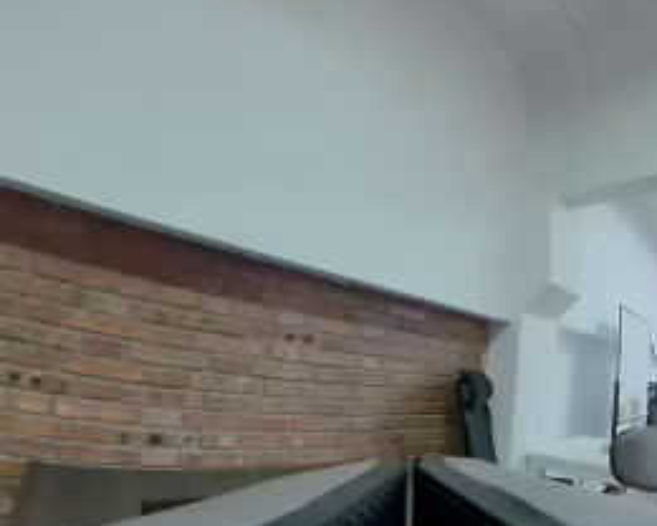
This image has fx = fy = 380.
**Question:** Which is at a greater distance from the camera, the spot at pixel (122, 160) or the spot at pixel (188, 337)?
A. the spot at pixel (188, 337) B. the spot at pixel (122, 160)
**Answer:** A

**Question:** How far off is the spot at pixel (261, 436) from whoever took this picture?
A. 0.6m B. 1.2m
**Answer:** B

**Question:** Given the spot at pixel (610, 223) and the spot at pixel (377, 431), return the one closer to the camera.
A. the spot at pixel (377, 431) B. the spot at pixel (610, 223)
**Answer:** A

